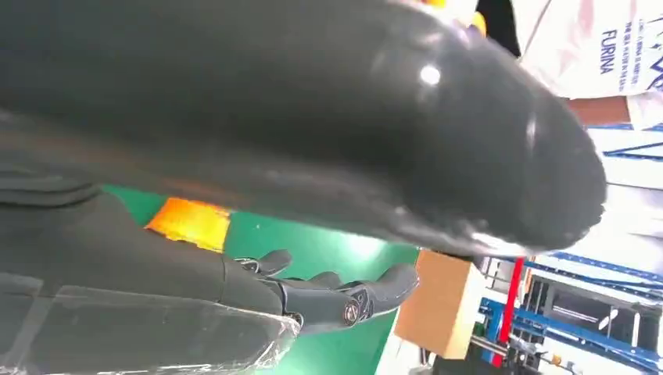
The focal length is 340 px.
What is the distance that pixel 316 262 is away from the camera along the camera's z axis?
45.9 centimetres

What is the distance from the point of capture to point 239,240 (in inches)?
13.35
